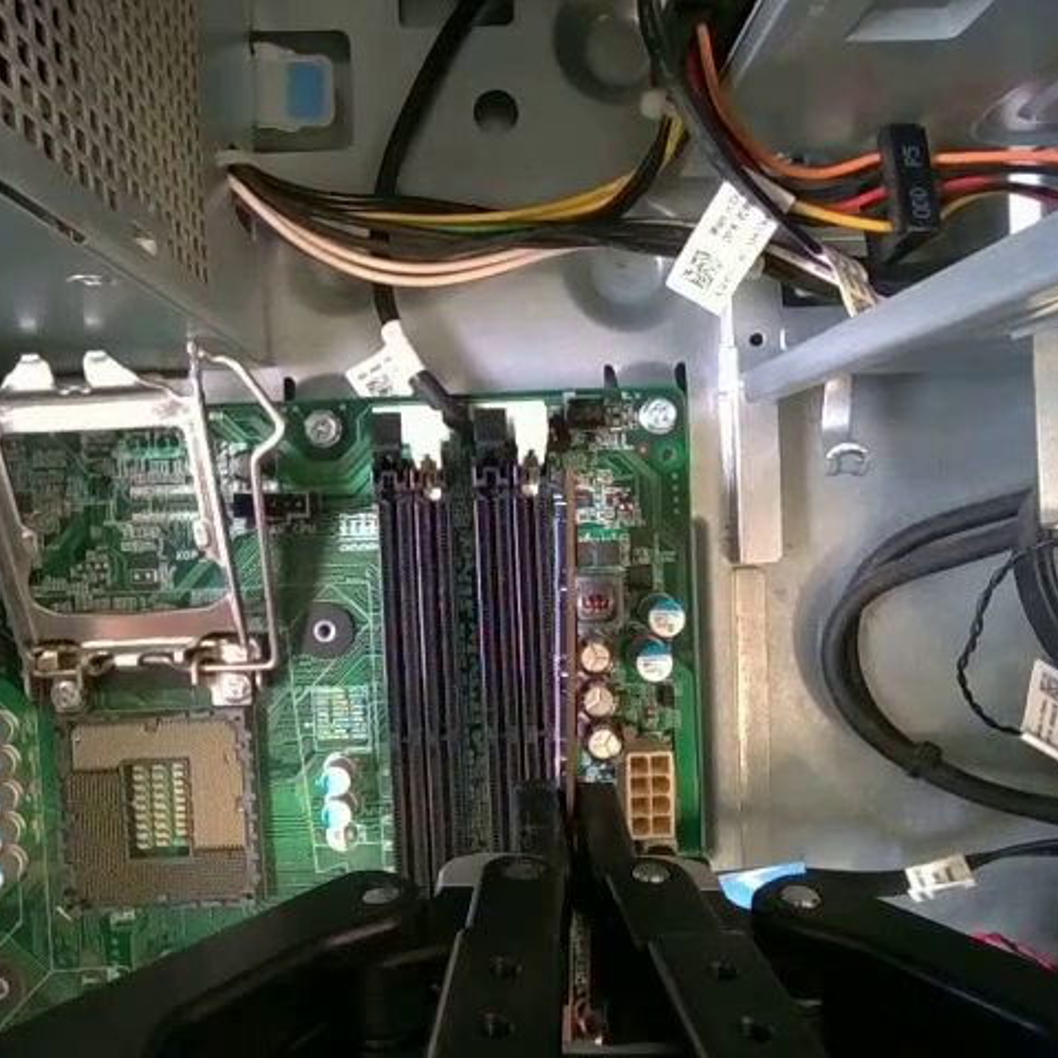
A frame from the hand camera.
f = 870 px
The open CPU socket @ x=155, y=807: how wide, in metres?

It measures about 0.041 m.

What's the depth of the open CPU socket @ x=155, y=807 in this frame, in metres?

0.186 m, roughly.

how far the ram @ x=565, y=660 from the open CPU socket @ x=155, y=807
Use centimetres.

About 9.4 cm, straight-line.

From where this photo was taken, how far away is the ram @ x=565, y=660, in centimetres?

The ram @ x=565, y=660 sits about 17.9 cm away.

